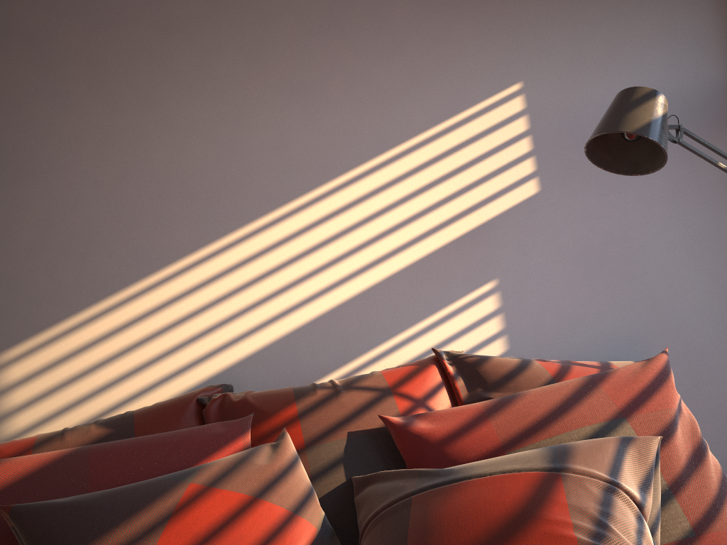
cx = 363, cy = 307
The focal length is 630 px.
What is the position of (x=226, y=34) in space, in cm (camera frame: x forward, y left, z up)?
(199, 43, 86)

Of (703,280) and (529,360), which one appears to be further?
(703,280)

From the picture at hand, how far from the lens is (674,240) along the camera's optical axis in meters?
2.13

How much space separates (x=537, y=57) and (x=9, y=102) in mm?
1676

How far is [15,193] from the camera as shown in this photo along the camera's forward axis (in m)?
1.87

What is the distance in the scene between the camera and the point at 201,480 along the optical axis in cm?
127

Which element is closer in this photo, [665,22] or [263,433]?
[263,433]

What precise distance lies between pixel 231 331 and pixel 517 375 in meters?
0.86

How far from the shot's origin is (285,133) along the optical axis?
6.52ft

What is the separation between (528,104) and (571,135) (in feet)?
0.59

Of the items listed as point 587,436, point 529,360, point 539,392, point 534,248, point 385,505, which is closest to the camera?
point 385,505

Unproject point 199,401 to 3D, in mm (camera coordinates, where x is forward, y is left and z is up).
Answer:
(1719, 449, -258)

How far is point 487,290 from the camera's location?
2.03m

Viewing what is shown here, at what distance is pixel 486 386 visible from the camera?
67.1 inches

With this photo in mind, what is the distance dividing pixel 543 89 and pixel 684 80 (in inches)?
20.3

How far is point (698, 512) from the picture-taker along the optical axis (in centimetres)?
123

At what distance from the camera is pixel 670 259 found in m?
2.12

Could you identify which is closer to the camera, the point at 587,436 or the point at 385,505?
the point at 385,505

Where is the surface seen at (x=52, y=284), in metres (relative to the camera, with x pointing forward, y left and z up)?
(1.86, 0.92, 0.07)

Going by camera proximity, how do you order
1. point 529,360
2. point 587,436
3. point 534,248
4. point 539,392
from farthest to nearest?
point 534,248 → point 529,360 → point 539,392 → point 587,436

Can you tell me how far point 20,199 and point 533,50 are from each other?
5.57ft

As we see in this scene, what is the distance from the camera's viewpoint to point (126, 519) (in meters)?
1.14

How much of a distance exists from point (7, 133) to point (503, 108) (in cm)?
155
